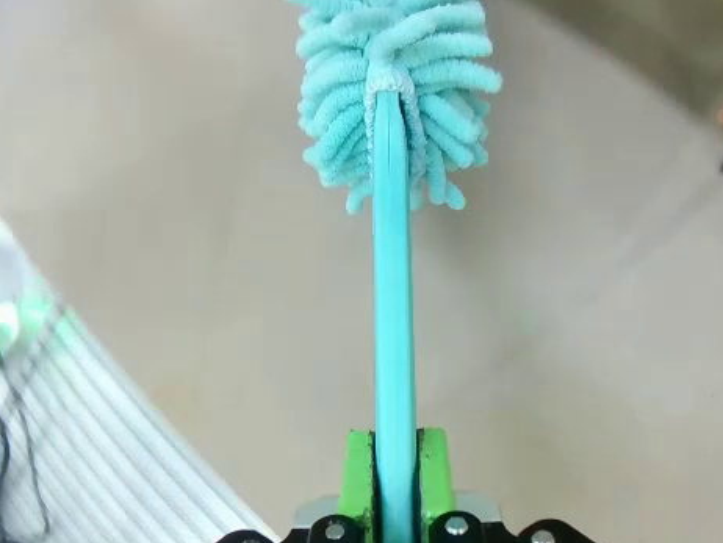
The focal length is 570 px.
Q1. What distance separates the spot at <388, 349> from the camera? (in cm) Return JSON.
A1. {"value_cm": 13.2}

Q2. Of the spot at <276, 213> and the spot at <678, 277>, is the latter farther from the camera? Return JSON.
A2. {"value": false}

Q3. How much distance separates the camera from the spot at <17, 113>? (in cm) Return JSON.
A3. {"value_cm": 50.0}

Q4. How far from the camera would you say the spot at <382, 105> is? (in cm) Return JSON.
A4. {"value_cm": 14.4}

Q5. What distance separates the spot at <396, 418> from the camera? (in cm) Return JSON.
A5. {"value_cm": 12.8}

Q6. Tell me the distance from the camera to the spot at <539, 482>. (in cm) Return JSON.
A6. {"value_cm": 32.8}

